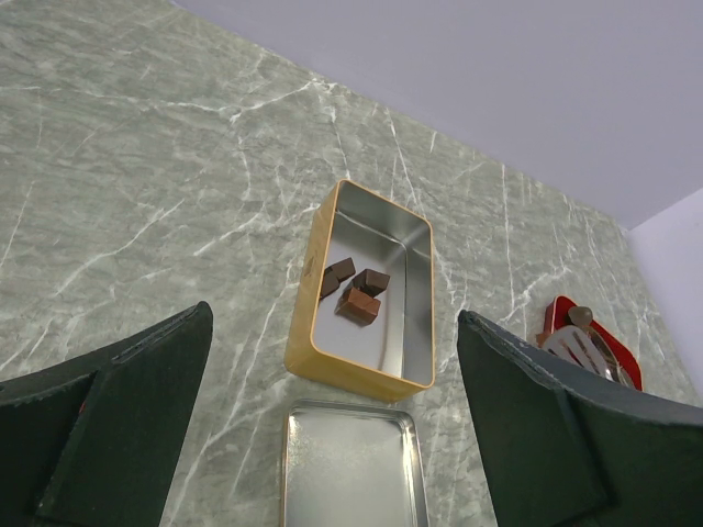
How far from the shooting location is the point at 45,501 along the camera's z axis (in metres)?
0.072

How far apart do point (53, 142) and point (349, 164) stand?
301mm

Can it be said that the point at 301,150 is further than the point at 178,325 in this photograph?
Yes

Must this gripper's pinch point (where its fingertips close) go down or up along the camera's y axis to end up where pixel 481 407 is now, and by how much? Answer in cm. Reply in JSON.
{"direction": "down", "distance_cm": 2.2}

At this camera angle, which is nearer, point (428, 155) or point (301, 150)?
point (301, 150)

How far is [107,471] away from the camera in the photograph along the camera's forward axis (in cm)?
8.7

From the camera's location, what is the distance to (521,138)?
71.0 centimetres

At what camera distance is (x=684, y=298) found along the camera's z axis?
78.8cm

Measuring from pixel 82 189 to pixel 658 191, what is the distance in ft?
3.112

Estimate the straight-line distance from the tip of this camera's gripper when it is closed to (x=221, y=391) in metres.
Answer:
0.201

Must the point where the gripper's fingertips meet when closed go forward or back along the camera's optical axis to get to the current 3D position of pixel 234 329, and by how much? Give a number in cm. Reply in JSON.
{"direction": "forward", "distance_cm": 19.4}

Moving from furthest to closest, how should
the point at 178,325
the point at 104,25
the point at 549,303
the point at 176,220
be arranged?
1. the point at 549,303
2. the point at 104,25
3. the point at 176,220
4. the point at 178,325

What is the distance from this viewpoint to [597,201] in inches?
33.16

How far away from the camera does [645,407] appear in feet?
0.220

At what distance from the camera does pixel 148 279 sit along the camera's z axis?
32.8 centimetres

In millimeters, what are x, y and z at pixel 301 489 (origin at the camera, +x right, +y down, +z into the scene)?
(-35, 160, 307)

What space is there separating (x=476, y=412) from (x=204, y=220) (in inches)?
12.40

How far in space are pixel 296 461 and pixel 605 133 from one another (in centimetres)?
70.7

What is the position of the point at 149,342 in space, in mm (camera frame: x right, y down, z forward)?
(-50, 19, 107)

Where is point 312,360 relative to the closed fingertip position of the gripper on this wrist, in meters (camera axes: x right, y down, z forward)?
(-0.022, 0.054, 0.177)

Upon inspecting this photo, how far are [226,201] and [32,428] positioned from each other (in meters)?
0.354

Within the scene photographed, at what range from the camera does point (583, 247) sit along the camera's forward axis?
736mm

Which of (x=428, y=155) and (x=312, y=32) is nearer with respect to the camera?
(x=312, y=32)

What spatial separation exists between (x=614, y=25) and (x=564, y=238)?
313 millimetres

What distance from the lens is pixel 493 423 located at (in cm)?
11.1

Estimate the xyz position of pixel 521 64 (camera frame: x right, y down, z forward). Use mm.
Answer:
(241, -284, 599)

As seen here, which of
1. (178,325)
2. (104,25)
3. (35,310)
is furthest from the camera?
(104,25)
